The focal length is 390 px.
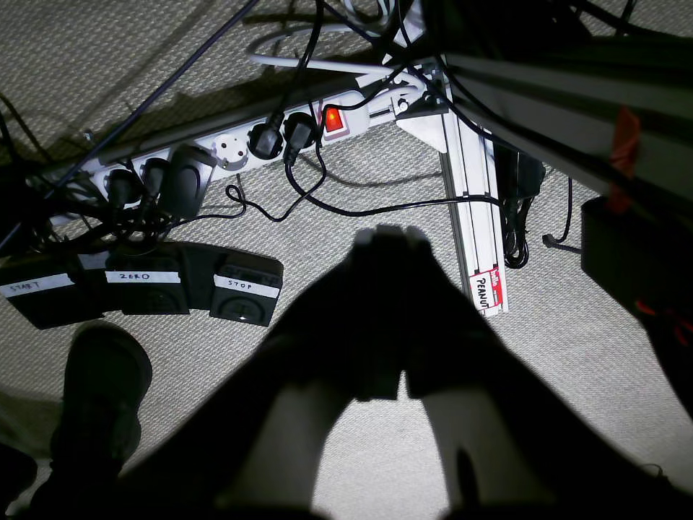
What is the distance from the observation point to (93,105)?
485mm

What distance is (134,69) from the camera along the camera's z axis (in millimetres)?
467

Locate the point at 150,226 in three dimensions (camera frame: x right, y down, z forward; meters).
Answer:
(-0.237, -0.041, 0.505)

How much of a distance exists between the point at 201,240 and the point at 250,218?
7.6cm

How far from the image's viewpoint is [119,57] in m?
0.460

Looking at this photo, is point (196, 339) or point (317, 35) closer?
point (317, 35)

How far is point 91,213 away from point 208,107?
0.604ft

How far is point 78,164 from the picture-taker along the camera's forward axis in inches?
18.07

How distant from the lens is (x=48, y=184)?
46.7 cm

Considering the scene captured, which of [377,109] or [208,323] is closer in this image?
[377,109]

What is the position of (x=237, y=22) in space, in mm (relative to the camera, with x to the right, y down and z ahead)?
(-118, -260, 445)

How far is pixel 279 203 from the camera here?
0.537 metres

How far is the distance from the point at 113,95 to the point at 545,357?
0.791m

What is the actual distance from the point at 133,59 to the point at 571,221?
0.613 metres

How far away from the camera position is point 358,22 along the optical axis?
44.0cm

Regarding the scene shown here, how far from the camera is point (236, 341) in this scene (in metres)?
0.637

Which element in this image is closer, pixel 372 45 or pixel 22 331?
pixel 372 45

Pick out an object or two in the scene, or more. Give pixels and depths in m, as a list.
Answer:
- white power strip (233, 149): 0.469 m
